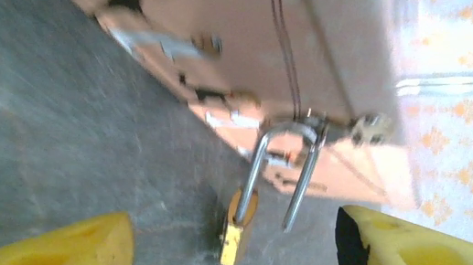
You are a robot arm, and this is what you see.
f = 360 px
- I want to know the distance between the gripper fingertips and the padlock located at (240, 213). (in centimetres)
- Roughly 6 cm.
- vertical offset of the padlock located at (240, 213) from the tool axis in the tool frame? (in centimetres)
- Down by 4 cm.
